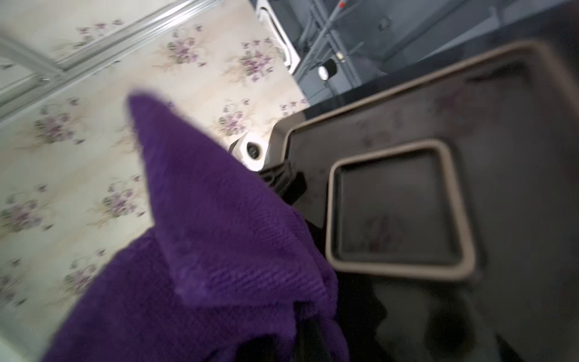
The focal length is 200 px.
> distance from camera to the point at (180, 85)?
a. 61 centimeters
b. 37 centimeters
a
> distance from camera to the point at (287, 82)?
a. 11 centimeters
b. 37 centimeters
c. 69 centimeters
d. 20 centimeters
c
> distance from camera to the point at (53, 117)?
a. 53 centimeters
b. 109 centimeters
a
> distance from camera to the point at (323, 332)?
a. 14 centimeters
b. 4 centimeters
c. 2 centimeters
d. 8 centimeters
d
